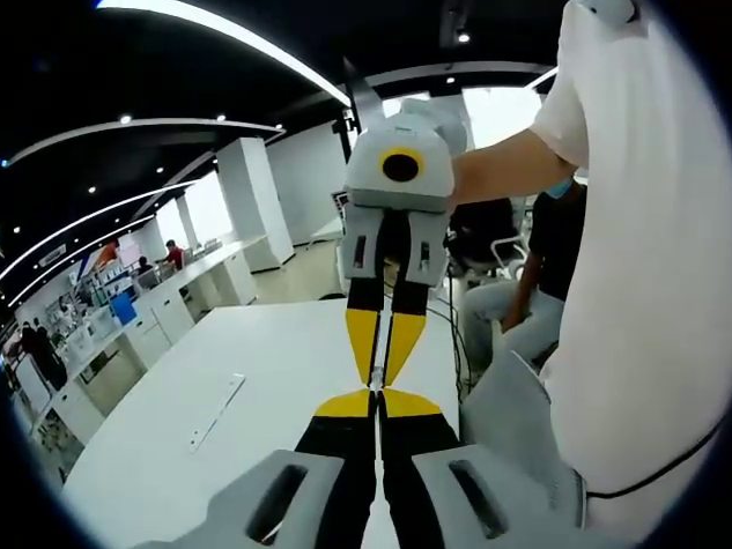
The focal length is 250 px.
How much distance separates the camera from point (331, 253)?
429.0 cm

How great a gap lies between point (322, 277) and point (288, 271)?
39.60 inches

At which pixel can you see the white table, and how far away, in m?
[250,368], 0.657 m

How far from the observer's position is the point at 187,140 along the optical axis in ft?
8.710

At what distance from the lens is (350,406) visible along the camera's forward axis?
88mm

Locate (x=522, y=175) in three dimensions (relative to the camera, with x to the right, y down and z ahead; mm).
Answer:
(198, -127, 246)

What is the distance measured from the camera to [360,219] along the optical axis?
0.179m

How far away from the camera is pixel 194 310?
3.121m

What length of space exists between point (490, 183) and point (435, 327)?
47.7 cm

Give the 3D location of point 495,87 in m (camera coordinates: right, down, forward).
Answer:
(2.371, -3.477, 3.042)

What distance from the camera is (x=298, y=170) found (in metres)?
4.596

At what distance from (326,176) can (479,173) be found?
4.723 meters

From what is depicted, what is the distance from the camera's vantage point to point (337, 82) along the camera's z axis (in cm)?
273.0

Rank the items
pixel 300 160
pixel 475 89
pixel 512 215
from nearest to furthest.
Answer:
1. pixel 512 215
2. pixel 475 89
3. pixel 300 160

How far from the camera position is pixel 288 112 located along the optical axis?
139.16 inches

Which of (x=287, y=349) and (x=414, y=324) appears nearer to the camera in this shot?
(x=414, y=324)

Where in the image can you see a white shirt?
(655, 287)

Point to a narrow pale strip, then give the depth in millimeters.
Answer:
(215, 410), 494 millimeters

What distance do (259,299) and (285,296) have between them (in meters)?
0.445

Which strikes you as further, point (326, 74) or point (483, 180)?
point (326, 74)
